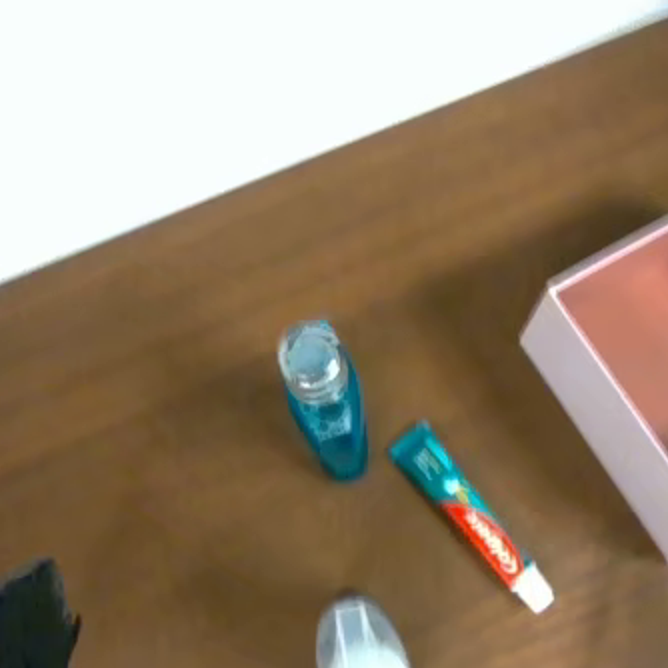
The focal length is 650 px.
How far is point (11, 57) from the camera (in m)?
0.369
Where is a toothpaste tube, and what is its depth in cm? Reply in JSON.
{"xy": [417, 451], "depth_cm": 46.3}
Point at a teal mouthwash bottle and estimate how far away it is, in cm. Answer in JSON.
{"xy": [325, 391], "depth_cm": 31.4}
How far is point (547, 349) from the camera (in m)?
0.457
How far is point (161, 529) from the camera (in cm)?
45.9
